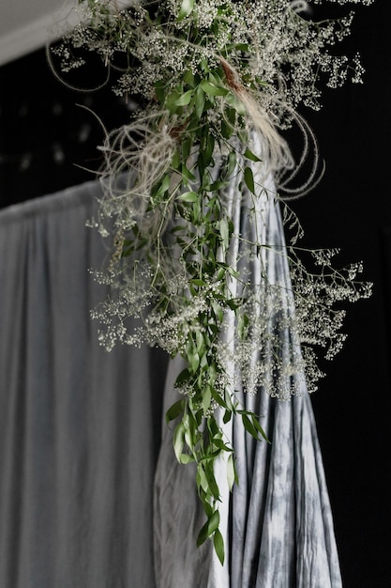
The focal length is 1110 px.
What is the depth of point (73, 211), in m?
2.835
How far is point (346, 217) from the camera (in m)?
2.445
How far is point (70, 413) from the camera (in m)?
2.743
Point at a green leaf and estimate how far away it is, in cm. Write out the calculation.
Position in the image: (208, 528)
Edges: (197, 546), (218, 512)
Apparent size = √((218 − 197)² + (546 − 512)²) = 40 px
Physical size ≈ 7.0 cm
Distance = focal length × physical size / apparent size = 1110 × 7.0 / 40 = 194.2 cm
